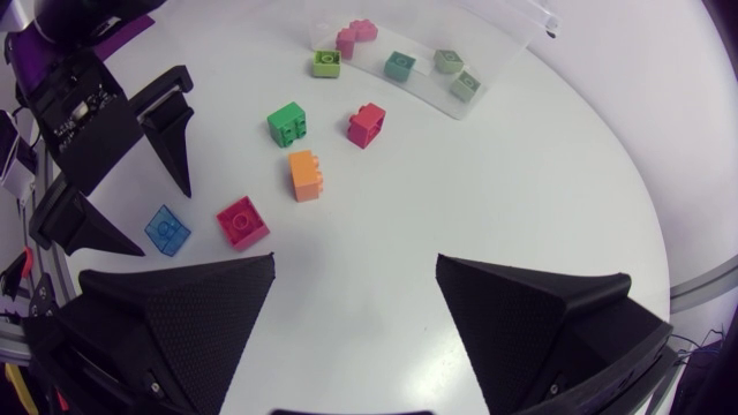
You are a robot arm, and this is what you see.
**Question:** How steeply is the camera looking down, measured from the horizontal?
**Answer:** 66°.

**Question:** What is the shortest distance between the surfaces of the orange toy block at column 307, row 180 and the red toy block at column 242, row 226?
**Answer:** 0.034 m.

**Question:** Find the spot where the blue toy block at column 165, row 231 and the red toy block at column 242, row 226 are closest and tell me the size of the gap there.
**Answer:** 0.033 m.

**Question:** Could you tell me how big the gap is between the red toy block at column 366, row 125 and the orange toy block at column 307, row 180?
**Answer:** 0.049 m.

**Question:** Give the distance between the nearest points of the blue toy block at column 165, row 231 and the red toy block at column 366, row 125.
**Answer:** 0.173 m.

